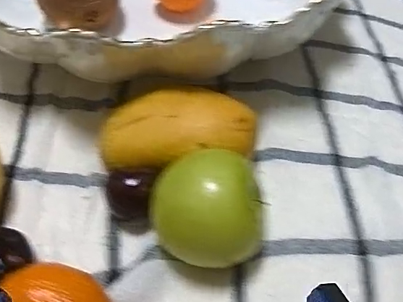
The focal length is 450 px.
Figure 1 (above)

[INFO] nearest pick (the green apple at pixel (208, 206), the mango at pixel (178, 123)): green apple
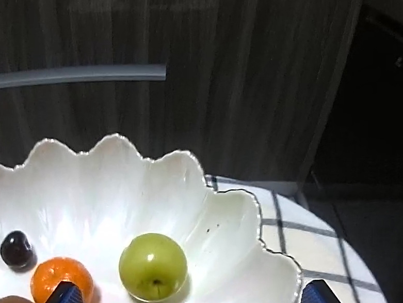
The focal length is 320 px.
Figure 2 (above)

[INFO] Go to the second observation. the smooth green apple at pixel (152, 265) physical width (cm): 4.8
